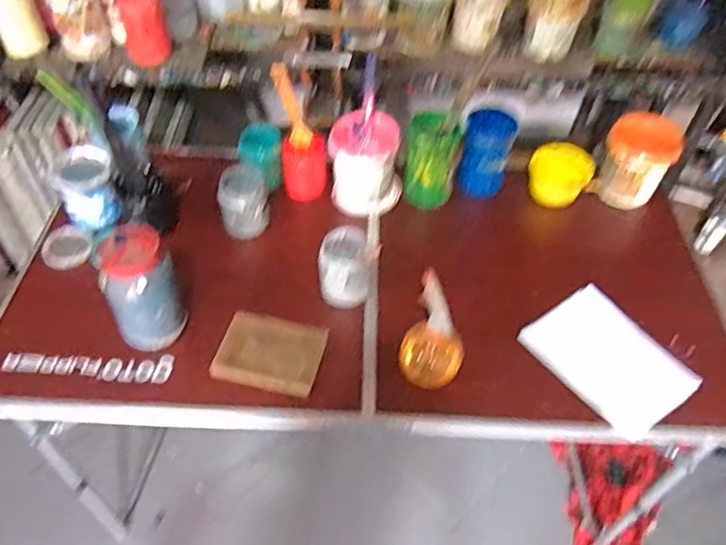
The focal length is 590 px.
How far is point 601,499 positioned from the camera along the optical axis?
1.427 m

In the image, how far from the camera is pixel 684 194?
1879 millimetres

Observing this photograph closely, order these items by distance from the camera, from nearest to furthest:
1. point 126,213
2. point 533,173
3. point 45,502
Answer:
point 126,213
point 533,173
point 45,502

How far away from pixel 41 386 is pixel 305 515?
0.841 meters

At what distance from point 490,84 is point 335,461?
3.242 feet

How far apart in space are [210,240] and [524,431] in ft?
2.071

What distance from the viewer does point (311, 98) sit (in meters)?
1.290

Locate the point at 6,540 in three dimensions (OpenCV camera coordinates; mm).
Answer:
(-819, 614, 1357)

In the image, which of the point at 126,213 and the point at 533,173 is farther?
the point at 533,173

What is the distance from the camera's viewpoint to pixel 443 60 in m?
1.362

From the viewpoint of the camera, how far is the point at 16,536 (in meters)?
1.363

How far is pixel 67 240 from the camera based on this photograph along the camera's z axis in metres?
1.030

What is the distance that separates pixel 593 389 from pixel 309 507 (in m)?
0.909

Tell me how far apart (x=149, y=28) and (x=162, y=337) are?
705 mm

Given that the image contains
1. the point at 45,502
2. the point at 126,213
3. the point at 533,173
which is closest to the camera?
the point at 126,213

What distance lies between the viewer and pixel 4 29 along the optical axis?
1231mm

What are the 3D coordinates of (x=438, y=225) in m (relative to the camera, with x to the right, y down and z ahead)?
(0.153, -0.095, 1.194)

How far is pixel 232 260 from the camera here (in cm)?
107.9

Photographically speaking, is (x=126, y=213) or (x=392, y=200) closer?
(x=126, y=213)

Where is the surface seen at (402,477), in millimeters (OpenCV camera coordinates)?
(103, 532, 1539)

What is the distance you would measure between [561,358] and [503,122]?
0.424 m

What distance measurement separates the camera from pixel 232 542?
1.443 metres

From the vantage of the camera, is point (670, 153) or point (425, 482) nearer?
point (670, 153)
